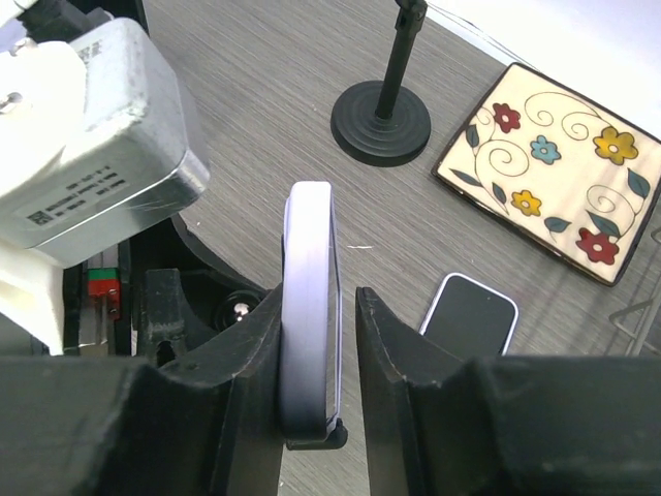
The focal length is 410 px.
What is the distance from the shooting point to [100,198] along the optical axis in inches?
3.29

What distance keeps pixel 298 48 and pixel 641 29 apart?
386mm

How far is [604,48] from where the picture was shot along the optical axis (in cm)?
47.6

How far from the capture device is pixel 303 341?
4.26 inches

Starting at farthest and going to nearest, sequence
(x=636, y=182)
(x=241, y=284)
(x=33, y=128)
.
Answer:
1. (x=636, y=182)
2. (x=241, y=284)
3. (x=33, y=128)

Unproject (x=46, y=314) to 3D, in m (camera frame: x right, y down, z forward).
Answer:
(-0.070, 0.017, 0.099)

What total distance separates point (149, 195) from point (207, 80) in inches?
16.97

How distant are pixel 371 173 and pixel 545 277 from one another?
0.674ft

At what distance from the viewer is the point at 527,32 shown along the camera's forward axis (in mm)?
522

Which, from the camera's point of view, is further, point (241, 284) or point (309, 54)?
point (309, 54)

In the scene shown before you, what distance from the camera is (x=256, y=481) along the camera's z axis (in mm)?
82

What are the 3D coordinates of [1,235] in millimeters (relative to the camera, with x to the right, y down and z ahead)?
(-69, -3, 84)

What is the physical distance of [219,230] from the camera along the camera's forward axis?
0.390 m

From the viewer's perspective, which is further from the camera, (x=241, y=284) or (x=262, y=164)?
(x=262, y=164)

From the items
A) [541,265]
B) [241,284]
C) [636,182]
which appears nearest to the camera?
[241,284]

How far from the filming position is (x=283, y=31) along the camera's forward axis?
1.654 feet

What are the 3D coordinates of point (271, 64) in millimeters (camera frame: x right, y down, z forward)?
(-73, -218, 481)

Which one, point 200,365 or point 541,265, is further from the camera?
point 541,265

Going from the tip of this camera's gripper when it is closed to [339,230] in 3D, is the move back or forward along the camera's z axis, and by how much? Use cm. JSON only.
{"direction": "forward", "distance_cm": 25.2}

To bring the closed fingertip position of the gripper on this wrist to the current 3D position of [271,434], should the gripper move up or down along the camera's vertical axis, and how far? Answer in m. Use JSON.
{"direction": "down", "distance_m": 0.027}

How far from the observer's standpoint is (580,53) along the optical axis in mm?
496

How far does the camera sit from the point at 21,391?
3.2 cm

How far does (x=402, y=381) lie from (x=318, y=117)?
0.429 m

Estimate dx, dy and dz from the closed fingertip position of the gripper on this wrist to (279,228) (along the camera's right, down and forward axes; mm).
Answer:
(-49, -36, 248)

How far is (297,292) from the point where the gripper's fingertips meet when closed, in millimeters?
37

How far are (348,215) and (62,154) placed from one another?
343mm

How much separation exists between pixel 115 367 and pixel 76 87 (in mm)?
61
